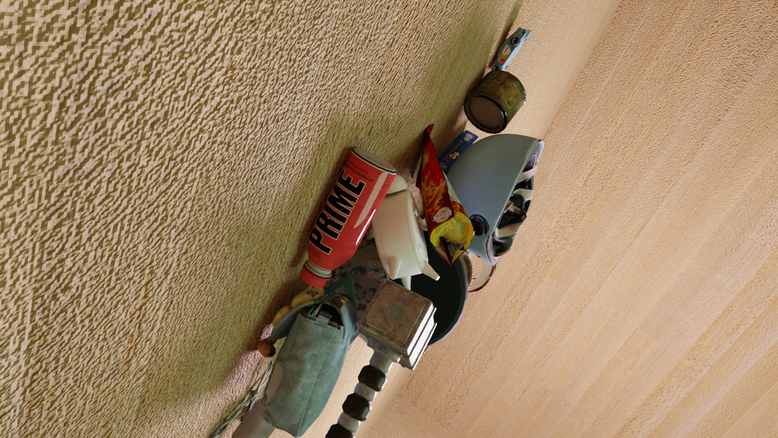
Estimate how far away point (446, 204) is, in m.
0.850
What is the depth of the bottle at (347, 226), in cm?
68.5
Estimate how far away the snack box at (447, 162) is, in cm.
112.1
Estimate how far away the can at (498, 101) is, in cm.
101.6
